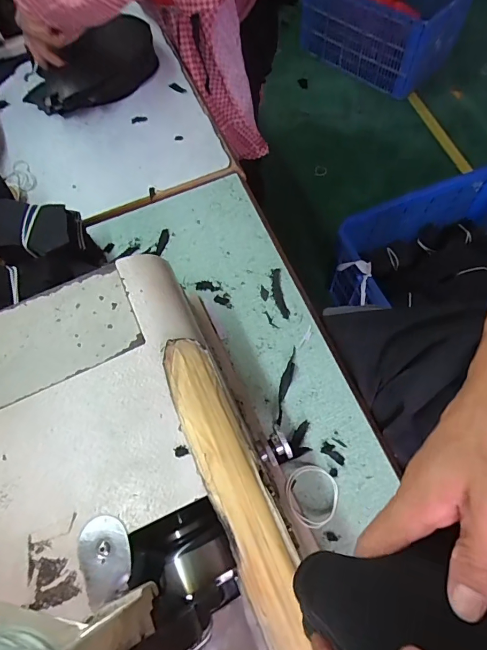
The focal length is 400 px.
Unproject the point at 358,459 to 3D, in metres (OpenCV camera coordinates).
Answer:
(0.123, 0.144, 0.421)

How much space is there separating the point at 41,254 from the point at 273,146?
124.5 centimetres

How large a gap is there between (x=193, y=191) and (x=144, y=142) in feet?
0.40

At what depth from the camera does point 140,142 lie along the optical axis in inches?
24.00

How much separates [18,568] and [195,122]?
1.946 feet

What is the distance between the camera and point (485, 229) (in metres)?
1.26

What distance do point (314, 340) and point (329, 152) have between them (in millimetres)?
1303

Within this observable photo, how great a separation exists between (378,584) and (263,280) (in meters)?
0.36

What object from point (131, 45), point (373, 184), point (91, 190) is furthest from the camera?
point (373, 184)

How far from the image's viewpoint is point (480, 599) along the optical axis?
0.19 metres

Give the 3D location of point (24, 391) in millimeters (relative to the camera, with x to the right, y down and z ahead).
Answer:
(-179, 54, 328)

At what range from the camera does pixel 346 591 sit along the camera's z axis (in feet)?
0.71

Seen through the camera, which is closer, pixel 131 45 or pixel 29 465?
pixel 29 465

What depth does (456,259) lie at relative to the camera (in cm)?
115.7

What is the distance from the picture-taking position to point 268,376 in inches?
18.38

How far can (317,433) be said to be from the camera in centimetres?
43.6

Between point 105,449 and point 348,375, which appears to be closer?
point 105,449

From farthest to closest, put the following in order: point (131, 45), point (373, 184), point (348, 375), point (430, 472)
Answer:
1. point (373, 184)
2. point (131, 45)
3. point (348, 375)
4. point (430, 472)

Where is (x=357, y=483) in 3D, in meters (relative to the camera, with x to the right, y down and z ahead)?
(0.120, 0.166, 0.412)

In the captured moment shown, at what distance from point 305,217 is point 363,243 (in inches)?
11.90

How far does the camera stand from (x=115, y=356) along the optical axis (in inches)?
13.18

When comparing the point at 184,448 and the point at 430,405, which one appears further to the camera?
the point at 430,405

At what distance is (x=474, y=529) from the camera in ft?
0.63
